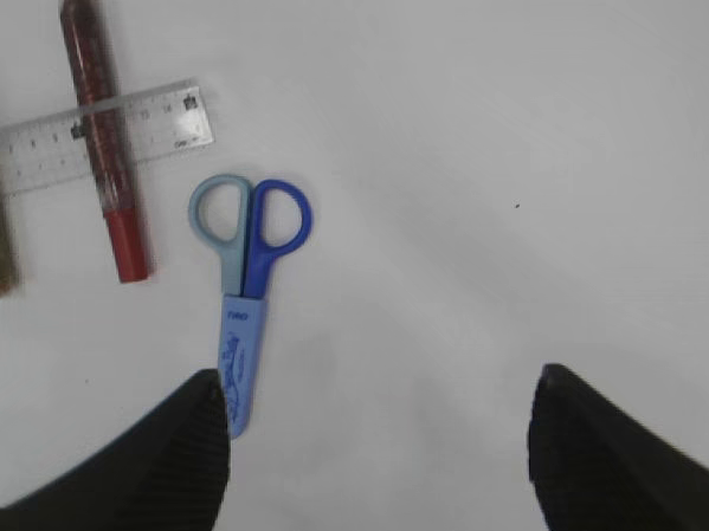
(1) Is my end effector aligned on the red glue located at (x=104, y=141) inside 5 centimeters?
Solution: no
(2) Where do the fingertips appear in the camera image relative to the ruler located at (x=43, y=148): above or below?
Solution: below
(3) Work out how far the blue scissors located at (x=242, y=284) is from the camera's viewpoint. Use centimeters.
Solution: 26.1 centimeters
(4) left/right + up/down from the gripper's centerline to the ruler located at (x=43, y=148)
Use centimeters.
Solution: left 14.4 centimeters, then up 1.2 centimeters
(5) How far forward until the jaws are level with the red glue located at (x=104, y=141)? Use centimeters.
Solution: 15.1 centimeters
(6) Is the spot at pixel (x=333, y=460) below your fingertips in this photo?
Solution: yes
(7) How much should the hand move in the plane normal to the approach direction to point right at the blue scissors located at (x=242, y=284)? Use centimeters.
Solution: left 5.8 centimeters, then down 4.4 centimeters
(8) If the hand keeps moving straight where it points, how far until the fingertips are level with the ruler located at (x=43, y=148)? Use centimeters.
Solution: 16.1 centimeters
